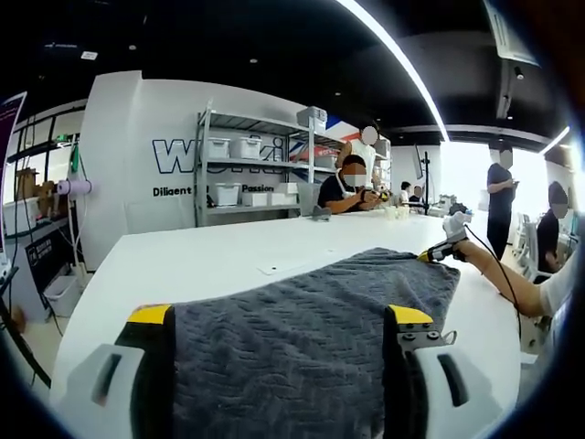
Input: How much distance separates the camera from the spot at pixel x=275, y=117 (m)?
Output: 2.88 metres
Input: Quick check: how far is the grey towel at x=312, y=320 from the spot at pixel x=275, y=117 (m)?
Output: 3.22 metres
Input: Say the depth of the grey towel at x=312, y=320. Measure in m.
Output: 0.26 metres
Input: Given the spot at pixel x=369, y=294 and the spot at pixel x=345, y=80, return the one closer to the camera.
Output: the spot at pixel x=369, y=294
